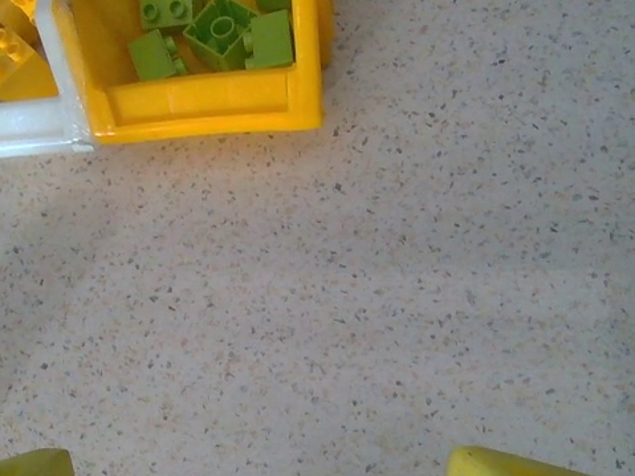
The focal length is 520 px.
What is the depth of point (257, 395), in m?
0.244
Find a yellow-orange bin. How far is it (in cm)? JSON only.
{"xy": [94, 5], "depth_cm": 25.5}
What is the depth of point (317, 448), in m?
0.231
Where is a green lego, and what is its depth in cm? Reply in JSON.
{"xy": [215, 32], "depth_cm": 27.9}
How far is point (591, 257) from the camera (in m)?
0.222
